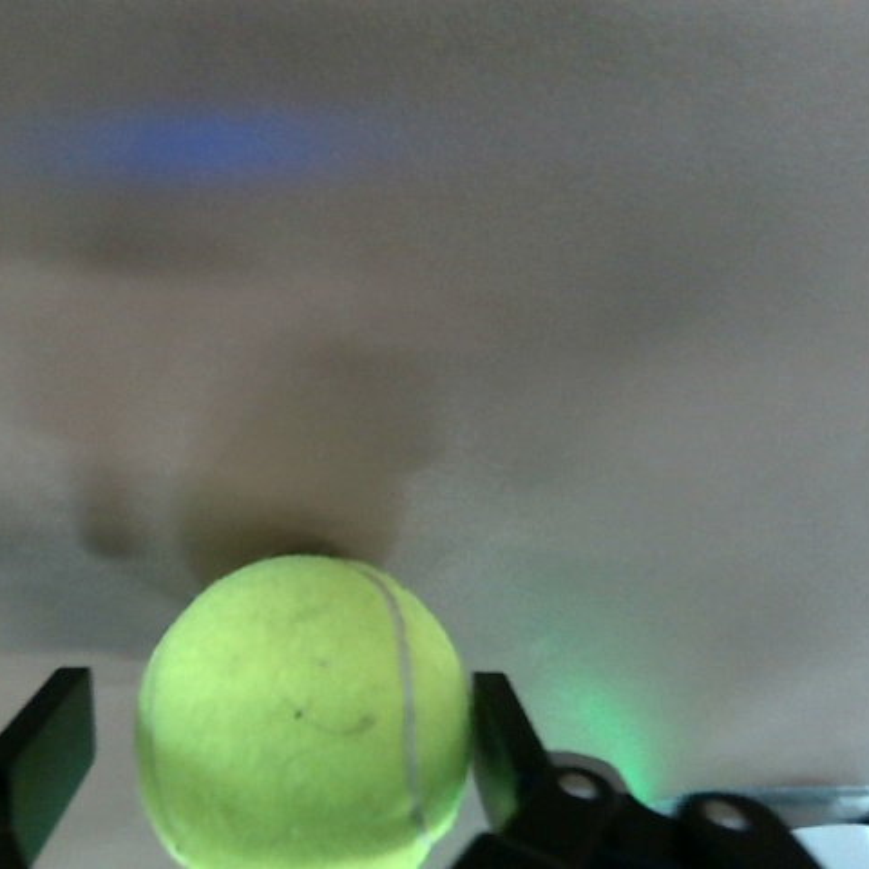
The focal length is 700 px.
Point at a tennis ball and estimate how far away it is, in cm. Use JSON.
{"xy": [303, 706], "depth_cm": 11.7}
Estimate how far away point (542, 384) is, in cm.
12.7
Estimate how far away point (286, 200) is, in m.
0.098
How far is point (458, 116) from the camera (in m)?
0.093
